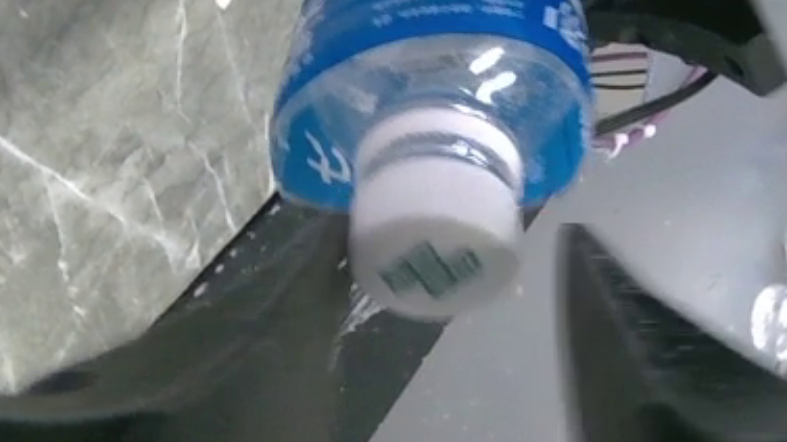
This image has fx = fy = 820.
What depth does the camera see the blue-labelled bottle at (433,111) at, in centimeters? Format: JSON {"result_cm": 14}
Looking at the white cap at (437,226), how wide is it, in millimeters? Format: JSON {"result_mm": 28}
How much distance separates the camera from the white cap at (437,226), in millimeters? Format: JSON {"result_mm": 132}
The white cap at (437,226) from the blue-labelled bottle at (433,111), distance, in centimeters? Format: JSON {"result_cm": 2}
